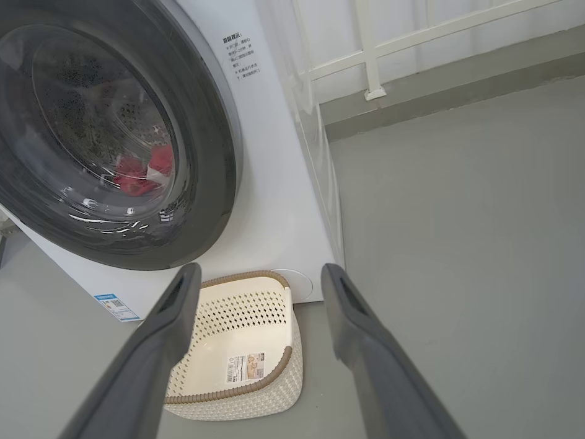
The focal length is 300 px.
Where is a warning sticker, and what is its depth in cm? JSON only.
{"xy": [247, 364], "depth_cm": 56.7}
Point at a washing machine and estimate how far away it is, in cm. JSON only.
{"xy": [123, 110], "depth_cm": 50.8}
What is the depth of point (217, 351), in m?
0.620
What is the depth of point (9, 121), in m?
0.459
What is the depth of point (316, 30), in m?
1.036
